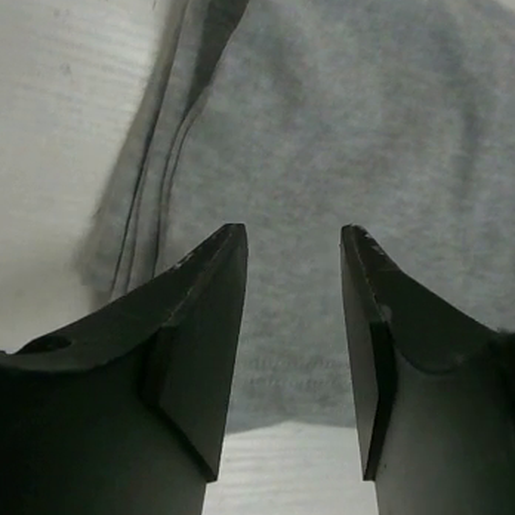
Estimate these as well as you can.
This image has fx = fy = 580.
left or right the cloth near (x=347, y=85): right
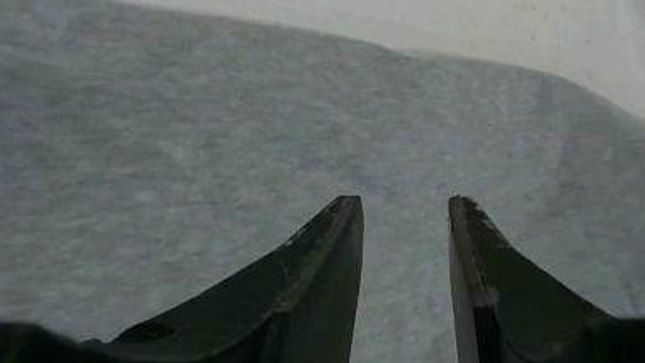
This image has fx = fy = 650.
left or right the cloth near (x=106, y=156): left
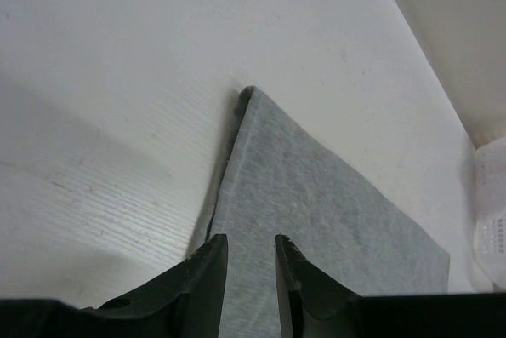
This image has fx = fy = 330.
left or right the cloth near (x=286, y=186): right
